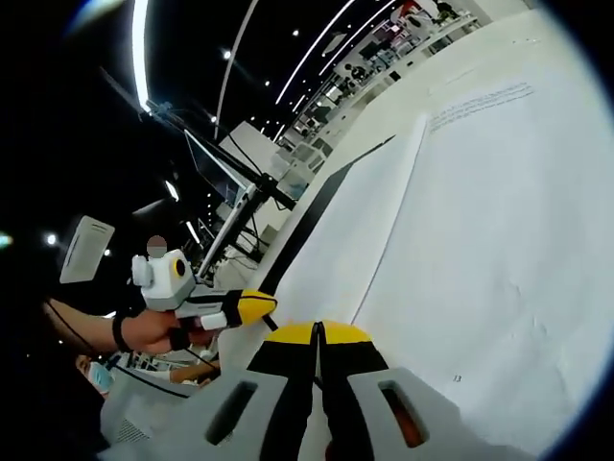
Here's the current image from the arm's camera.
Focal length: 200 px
Between point (415,102) and point (255,334), the more distant from the lens is point (415,102).
The distance between the lens and point (307,176) is 3527mm.
Looking at point (161,204) and point (444,157), the one further back is point (161,204).
Checking point (352,118) against point (366,230), the one with less depth is point (366,230).
